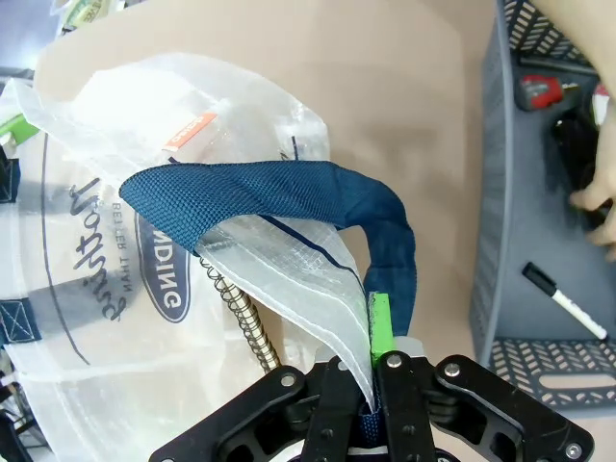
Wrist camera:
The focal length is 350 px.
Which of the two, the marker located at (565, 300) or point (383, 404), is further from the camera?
The marker located at (565, 300)
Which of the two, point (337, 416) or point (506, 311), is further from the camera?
Point (506, 311)
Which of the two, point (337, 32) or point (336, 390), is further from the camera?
Point (337, 32)
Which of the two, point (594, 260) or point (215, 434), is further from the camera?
Point (594, 260)
